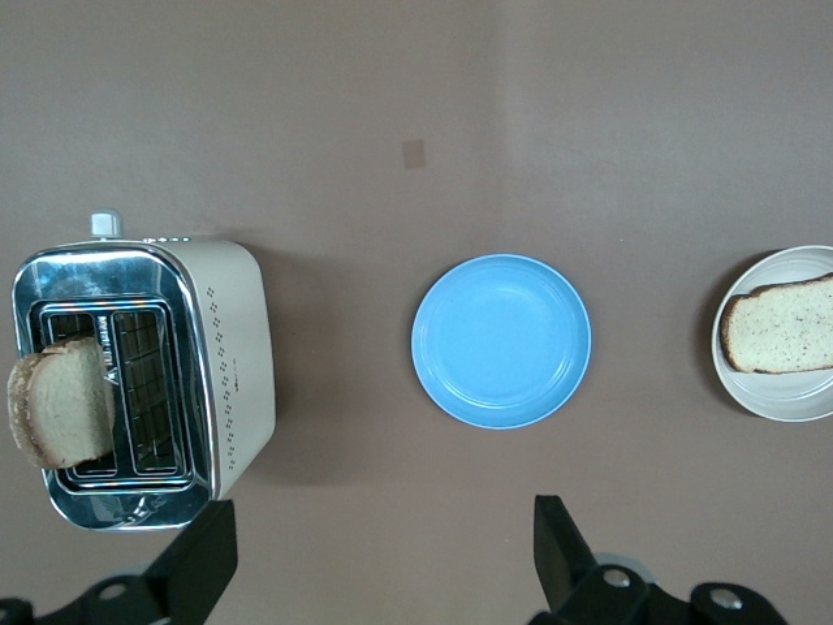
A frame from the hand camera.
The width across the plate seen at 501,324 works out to 19.8cm.
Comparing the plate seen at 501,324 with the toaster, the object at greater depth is the plate.
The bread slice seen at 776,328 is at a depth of 55.2cm.
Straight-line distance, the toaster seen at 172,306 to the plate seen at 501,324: 33.7cm.
